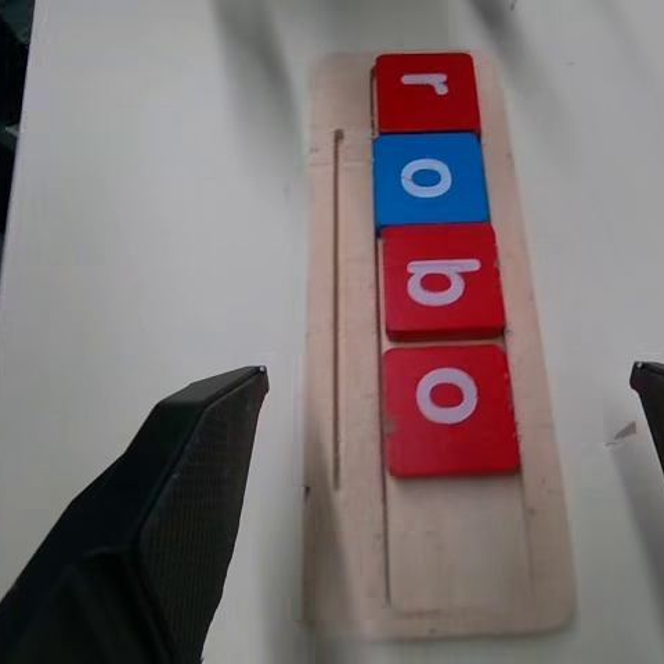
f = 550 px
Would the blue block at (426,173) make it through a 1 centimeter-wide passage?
no
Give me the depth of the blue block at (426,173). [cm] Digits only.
13.7
